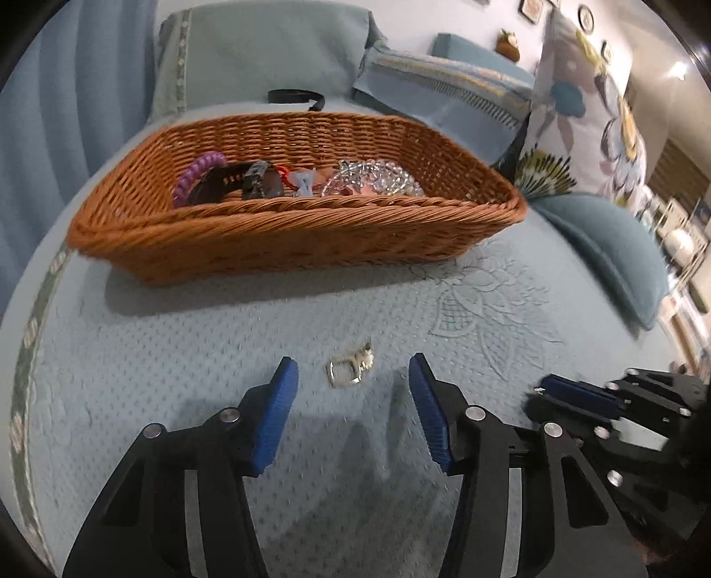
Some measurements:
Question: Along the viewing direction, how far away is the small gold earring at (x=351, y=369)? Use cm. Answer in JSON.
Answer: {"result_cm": 13.1}

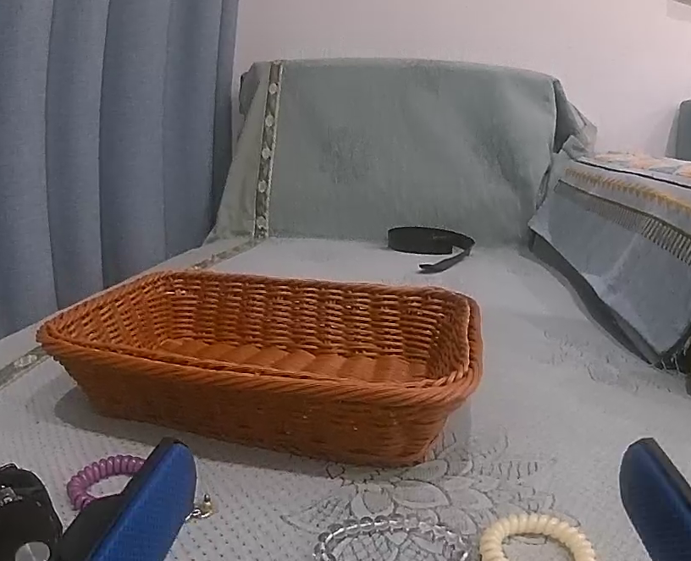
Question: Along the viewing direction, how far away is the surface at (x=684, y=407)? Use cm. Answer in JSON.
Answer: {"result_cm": 36.3}

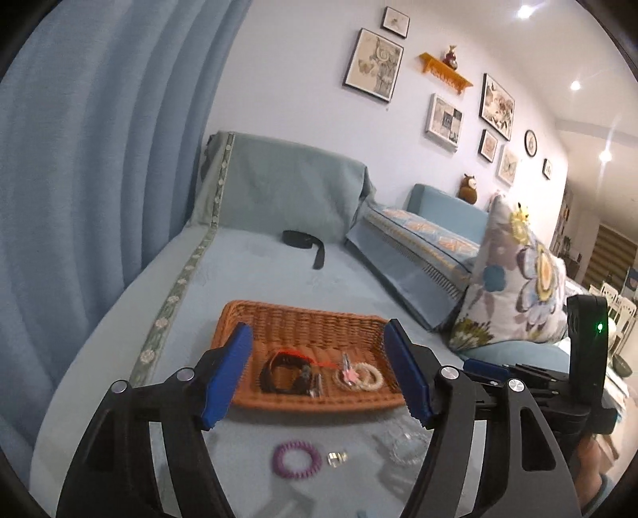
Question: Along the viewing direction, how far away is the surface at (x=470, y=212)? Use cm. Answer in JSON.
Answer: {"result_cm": 146.0}

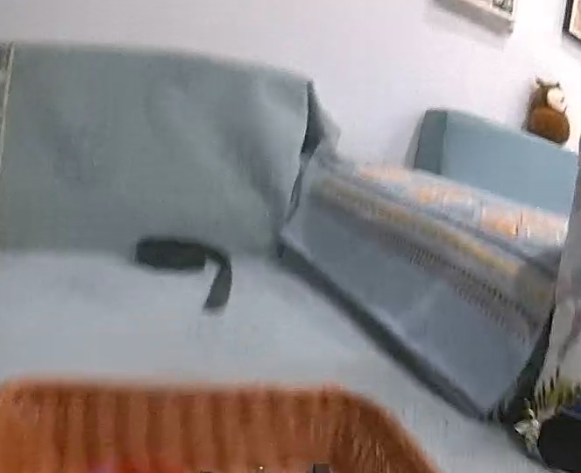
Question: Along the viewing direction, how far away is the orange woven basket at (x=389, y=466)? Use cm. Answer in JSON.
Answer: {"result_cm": 34.4}

